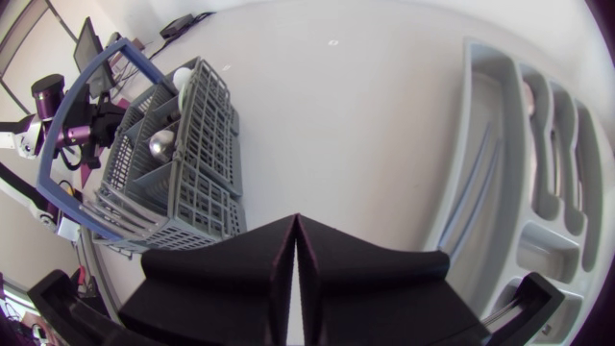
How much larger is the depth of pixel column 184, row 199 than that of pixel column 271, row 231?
0.085 m
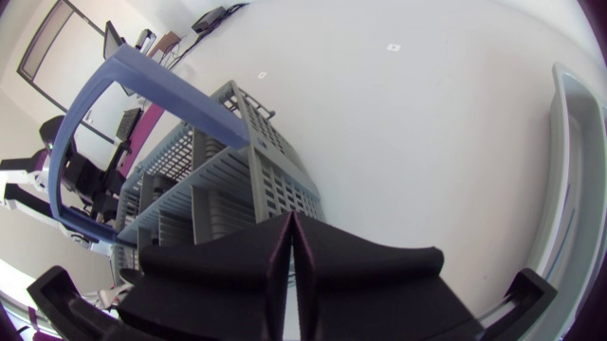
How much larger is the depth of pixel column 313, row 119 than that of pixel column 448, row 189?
0.110 m
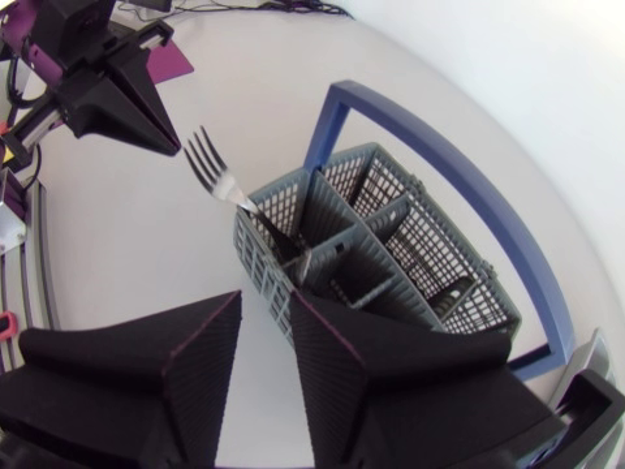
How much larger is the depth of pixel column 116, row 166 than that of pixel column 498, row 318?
0.128 m
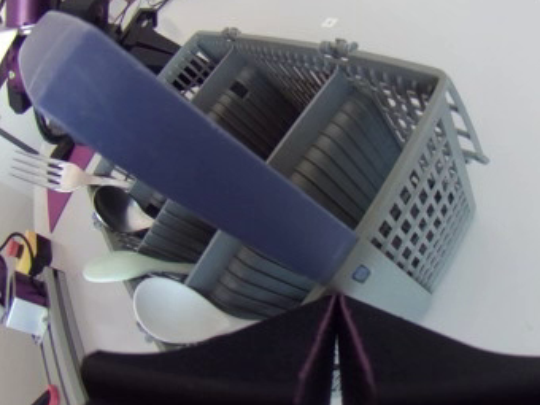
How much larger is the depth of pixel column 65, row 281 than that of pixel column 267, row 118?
0.281 m
